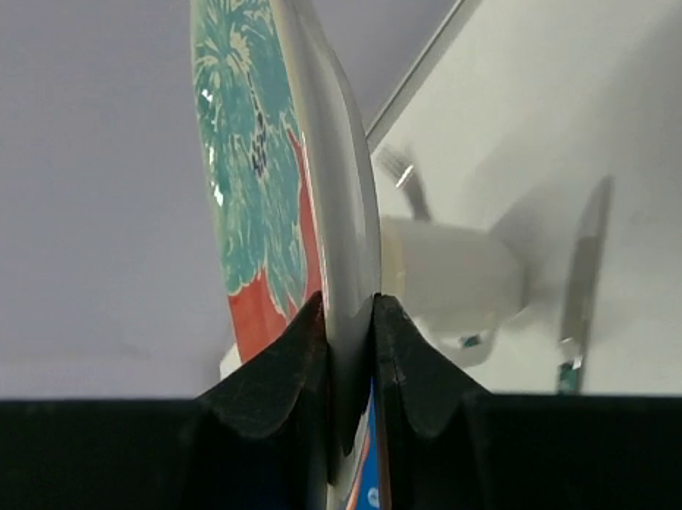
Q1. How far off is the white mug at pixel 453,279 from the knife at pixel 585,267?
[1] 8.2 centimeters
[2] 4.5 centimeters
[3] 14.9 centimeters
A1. 1

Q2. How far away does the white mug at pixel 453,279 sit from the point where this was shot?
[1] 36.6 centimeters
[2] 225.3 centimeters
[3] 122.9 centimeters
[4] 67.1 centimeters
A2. 1

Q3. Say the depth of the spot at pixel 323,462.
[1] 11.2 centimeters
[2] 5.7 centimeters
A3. 1

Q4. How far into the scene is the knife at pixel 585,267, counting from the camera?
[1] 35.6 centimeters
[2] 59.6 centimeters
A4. 1

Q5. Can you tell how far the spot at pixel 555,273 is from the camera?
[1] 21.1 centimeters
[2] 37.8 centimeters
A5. 2

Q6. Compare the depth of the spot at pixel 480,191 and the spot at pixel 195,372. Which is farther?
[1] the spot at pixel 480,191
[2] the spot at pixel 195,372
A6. 2

